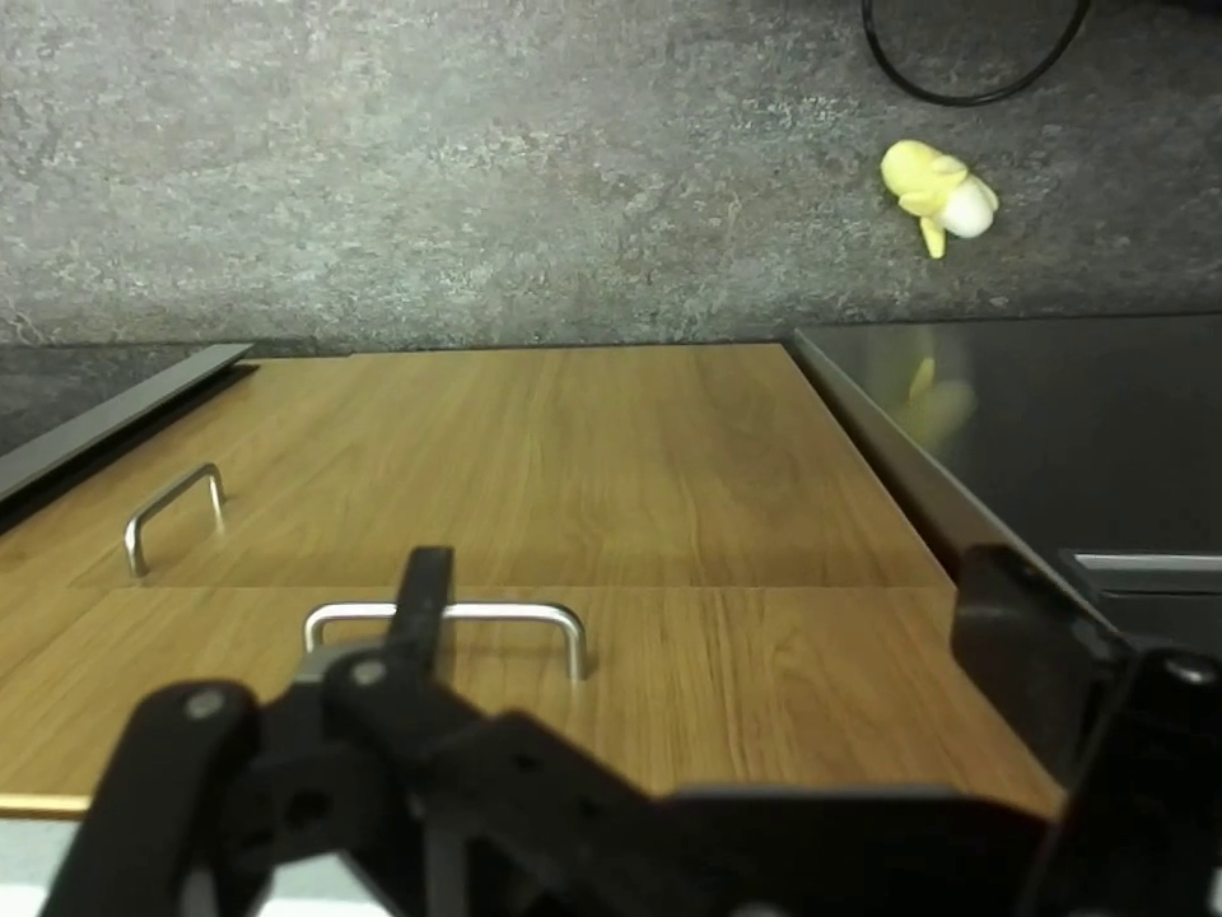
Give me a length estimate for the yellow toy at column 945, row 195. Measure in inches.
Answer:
Approx. 4.4 in.
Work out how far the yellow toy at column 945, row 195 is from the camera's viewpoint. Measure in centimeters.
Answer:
Approx. 91.6 cm.
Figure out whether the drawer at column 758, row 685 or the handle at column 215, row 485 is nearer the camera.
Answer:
The drawer.
